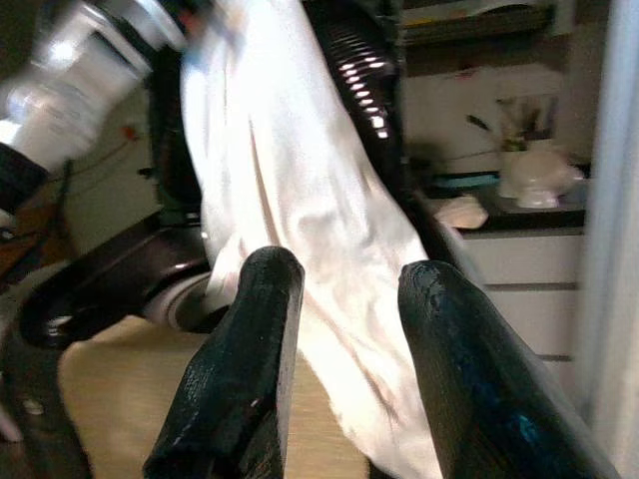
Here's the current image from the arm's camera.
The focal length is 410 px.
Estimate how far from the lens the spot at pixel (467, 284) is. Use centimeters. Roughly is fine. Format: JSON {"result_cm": 8}
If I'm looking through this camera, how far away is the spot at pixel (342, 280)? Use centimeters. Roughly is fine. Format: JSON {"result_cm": 36}
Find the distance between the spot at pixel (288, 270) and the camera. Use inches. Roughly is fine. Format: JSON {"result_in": 3}
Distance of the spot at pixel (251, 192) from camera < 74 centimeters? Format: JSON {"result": true}
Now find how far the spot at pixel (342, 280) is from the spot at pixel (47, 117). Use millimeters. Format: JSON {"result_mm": 261}
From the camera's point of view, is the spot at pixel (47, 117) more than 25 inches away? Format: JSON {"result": false}
